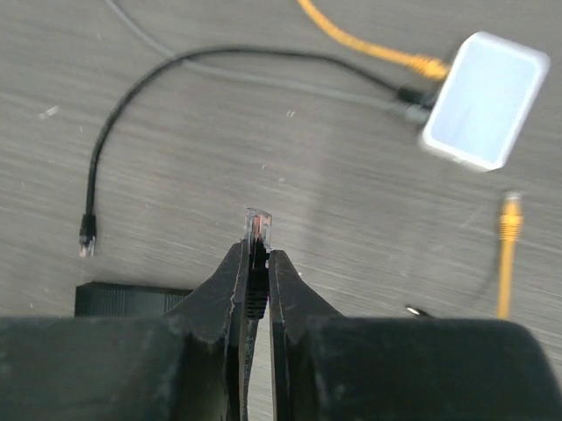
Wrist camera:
distance from camera to the surface at [335, 139]?
a) 248 millimeters
b) 362 millimeters

b) 362 millimeters

closest to cam between the surface at [342, 110] and the surface at [309, 291]?
a) the surface at [309, 291]
b) the surface at [342, 110]

a) the surface at [309, 291]

How far is the surface at [333, 301] from where the picture was taken?
a) 357 millimeters
b) 752 millimeters

a) 357 millimeters

What's the as-the-crow-flies distance from the surface at [309, 291] to the surface at [342, 110]?
a) 36 millimeters
b) 294 millimeters
c) 146 millimeters
d) 72 millimeters

b) 294 millimeters

How far off is the surface at [440, 278] from whoever took this picture?
a) 619 millimeters
b) 349 millimeters

b) 349 millimeters

How far away from the viewer does the surface at [125, 191] sit?
a) 564 millimeters
b) 378 millimeters

b) 378 millimeters

How far does the camera sit from the surface at [3, 65]?
a) 2595 millimeters
b) 739 millimeters
c) 394 millimeters
d) 1385 millimeters

c) 394 millimeters

